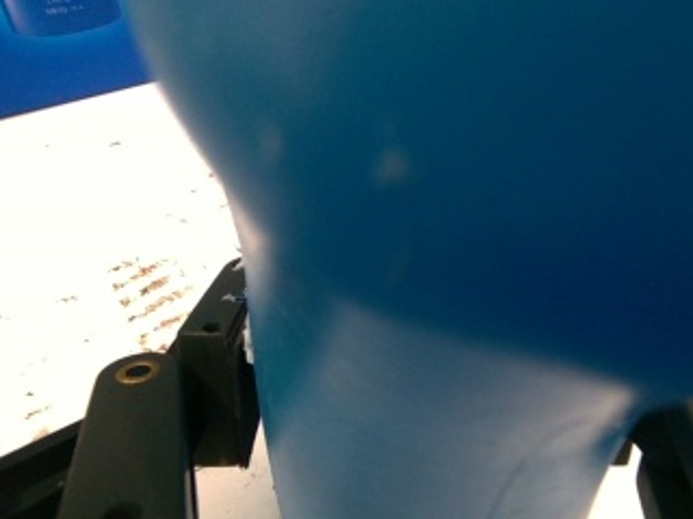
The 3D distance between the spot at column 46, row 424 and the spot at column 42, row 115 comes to 252 mm.
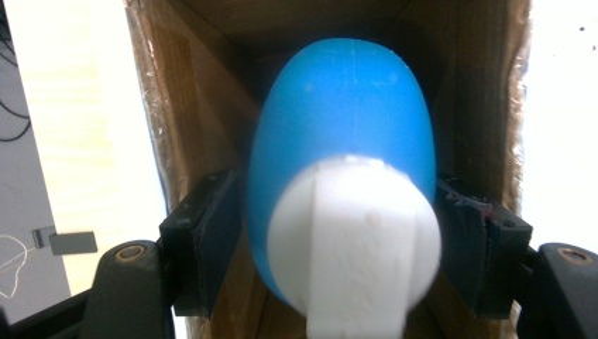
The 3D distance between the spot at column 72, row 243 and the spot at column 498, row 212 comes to 356 mm.
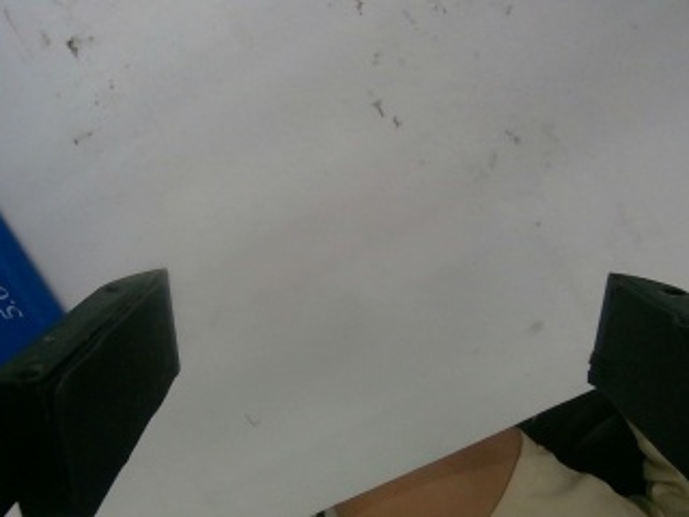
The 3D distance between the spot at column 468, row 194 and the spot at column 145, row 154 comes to 152 mm.
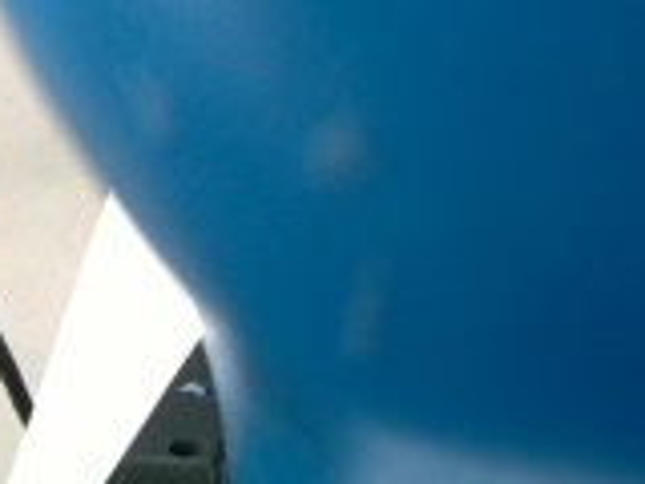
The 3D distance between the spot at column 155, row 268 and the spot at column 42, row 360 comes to 396 mm.
